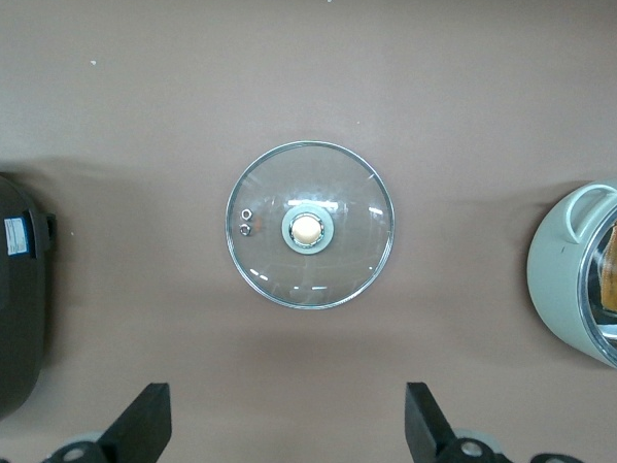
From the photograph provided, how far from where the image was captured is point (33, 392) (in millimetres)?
603

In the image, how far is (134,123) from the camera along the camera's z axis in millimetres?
570

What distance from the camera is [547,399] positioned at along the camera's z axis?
22.69 inches

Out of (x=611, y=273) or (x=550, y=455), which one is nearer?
(x=550, y=455)

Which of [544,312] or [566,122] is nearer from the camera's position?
[544,312]

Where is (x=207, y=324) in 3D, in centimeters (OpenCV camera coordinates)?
(-14.9, 13.7, 58.7)

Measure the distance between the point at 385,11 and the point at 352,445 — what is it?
0.63m

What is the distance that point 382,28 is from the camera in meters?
0.55

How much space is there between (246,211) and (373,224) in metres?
0.18

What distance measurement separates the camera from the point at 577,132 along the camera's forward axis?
0.55 m

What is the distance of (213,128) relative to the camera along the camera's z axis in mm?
567

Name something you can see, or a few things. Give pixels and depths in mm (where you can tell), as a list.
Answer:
- large black cooker [12, 287]: 475 mm
- glass lid [311, 226]

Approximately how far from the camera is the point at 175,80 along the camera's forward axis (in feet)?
1.85

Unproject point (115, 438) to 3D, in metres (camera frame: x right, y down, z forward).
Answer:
(-0.056, 0.060, 0.114)

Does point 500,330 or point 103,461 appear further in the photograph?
point 500,330

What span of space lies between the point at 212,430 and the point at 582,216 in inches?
22.82

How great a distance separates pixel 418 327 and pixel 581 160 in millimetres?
328

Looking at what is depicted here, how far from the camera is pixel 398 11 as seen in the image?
54.8cm
